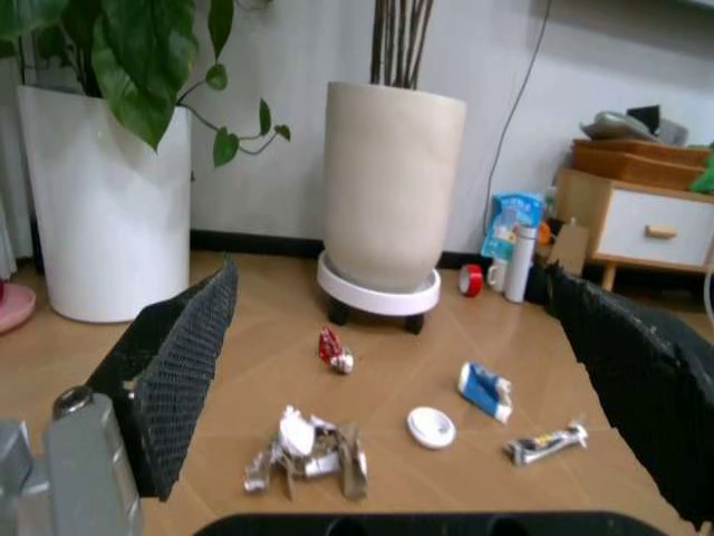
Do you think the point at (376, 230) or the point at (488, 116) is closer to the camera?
the point at (376, 230)
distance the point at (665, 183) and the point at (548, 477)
1.13 m
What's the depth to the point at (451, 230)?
1.55 m
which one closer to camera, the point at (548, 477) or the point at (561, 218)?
the point at (548, 477)
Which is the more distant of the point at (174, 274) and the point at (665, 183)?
the point at (665, 183)
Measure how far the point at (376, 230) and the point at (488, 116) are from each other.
0.80 m
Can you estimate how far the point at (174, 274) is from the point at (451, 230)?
1.07 m
